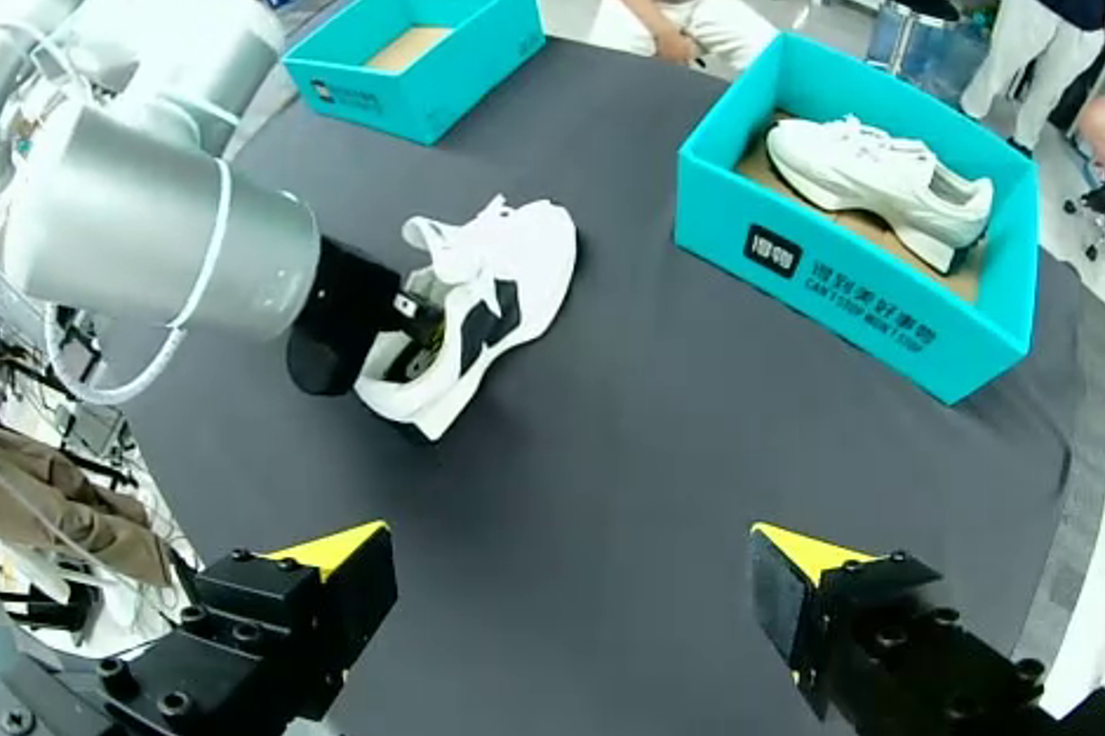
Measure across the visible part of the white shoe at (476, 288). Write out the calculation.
True span ~ 25.7 cm
Opposite edges: (430, 439), (504, 200)
Span in the image = sqrt((504 - 430)**2 + (439 - 200)**2) = 250 px
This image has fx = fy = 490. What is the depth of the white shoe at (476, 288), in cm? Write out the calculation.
Depth = focal length * true span / span in the image = 490 * 25.7 / 250 = 50.4 cm
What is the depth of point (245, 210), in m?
0.211
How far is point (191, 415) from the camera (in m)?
0.552
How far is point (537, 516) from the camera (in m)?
0.444
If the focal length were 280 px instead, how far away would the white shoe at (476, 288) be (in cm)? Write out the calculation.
Depth = focal length * true span / span in the image = 280 * 25.7 / 250 = 28.8 cm
